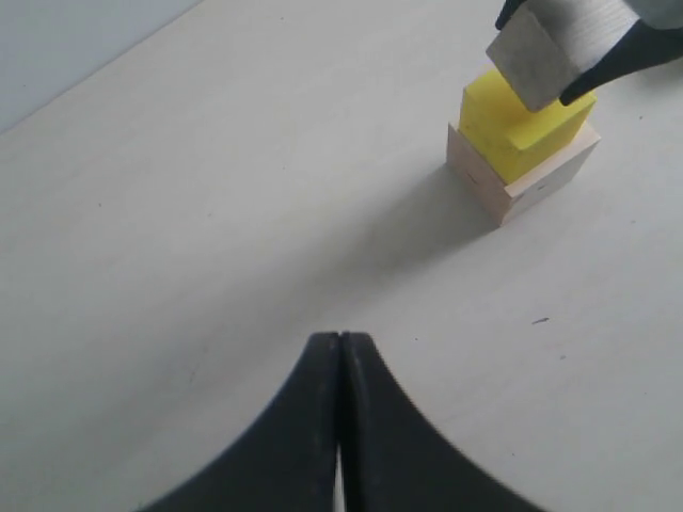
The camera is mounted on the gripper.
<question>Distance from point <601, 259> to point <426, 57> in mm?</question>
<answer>approx. 251 mm</answer>
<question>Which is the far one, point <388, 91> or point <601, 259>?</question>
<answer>point <388, 91></answer>
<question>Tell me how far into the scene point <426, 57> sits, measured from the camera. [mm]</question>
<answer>approx. 523 mm</answer>
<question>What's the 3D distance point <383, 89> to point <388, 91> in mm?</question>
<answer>approx. 6 mm</answer>
